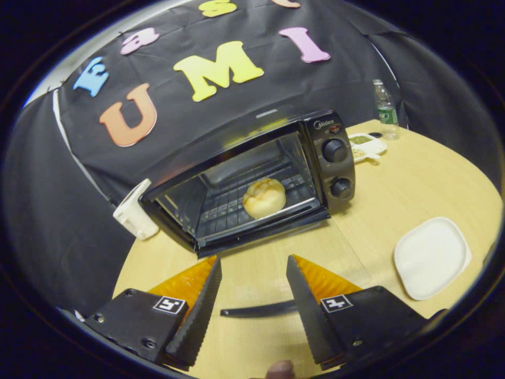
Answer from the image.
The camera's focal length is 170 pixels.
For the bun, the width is 9.3 cm.
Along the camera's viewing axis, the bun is 32.8 cm out.
